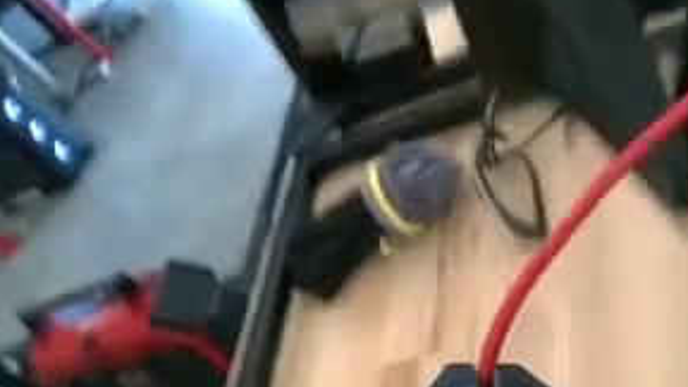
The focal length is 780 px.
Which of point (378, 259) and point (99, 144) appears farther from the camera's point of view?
point (99, 144)

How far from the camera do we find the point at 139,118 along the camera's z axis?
372.1 cm

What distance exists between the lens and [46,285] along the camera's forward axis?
3.129 meters

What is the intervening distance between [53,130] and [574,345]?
3.530 metres

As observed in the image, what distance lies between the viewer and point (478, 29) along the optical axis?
17.1 centimetres

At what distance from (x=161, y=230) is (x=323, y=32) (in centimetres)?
273.7

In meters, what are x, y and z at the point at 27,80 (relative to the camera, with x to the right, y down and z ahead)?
(-1.560, -0.550, 4.096)

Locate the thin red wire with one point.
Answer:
[584, 201]

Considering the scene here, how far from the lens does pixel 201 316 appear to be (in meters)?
1.633

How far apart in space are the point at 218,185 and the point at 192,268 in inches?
45.16

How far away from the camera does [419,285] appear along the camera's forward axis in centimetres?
54.9

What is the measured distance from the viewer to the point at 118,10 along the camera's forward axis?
15.370 feet

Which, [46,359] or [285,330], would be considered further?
[46,359]

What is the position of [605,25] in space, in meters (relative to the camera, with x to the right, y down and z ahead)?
(0.044, -0.028, 0.129)

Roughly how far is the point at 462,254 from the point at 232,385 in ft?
0.644

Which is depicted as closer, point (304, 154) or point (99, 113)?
point (304, 154)

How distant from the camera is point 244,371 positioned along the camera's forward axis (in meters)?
0.578

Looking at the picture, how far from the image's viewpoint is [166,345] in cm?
167.2
